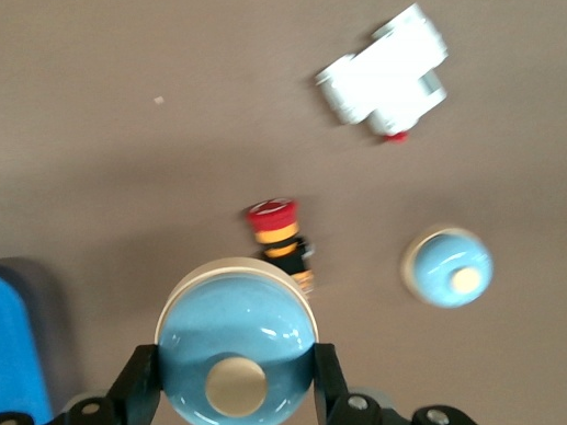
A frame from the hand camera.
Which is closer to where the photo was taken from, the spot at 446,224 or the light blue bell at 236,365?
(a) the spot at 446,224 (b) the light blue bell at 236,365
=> (b) the light blue bell at 236,365
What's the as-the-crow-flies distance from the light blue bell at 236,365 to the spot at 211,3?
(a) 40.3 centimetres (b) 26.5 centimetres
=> (b) 26.5 centimetres
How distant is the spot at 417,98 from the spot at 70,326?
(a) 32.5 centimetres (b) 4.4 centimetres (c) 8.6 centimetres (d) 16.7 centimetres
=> (a) 32.5 centimetres
